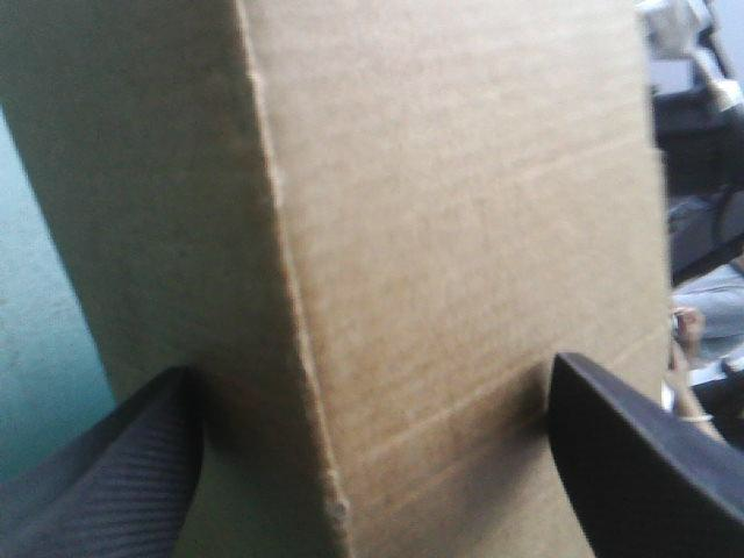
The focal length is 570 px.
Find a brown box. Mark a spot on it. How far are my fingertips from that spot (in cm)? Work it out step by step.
Where the fingertips would meet: pixel (375, 401), depth ~ 12.0 cm
Brown box: pixel (357, 209), depth ~ 9.2 cm
Forward = object depth - fingertip depth = 9.2 - 12.0 = -2.8 cm
Right of the fingertips ~ -0.3 cm
Down from the fingertips ~ -3.8 cm
Straight-line distance = sqrt(forward**2 + right**2 + down**2) = sqrt((-2.8)**2 + (-0.3)**2 + (-3.8)**2) = 4.7 cm
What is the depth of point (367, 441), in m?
0.095
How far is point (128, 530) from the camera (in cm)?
8.8
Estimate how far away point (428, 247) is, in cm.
10.2
